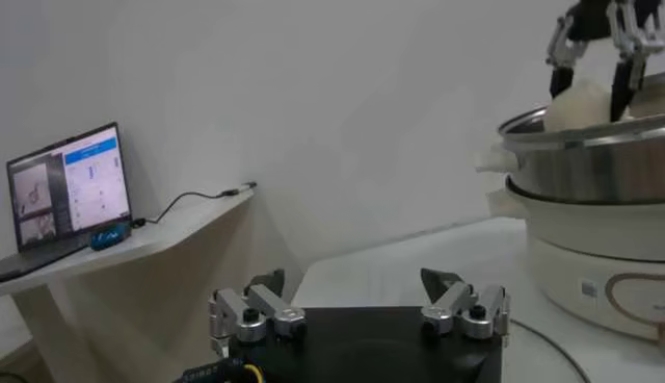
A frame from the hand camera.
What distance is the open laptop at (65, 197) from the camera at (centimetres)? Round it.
82cm
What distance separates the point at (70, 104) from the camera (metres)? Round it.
0.81m
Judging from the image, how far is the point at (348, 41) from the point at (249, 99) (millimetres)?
244mm
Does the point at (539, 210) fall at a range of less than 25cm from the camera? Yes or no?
no
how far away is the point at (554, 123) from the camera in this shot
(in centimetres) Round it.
37cm
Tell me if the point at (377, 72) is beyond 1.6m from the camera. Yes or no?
no
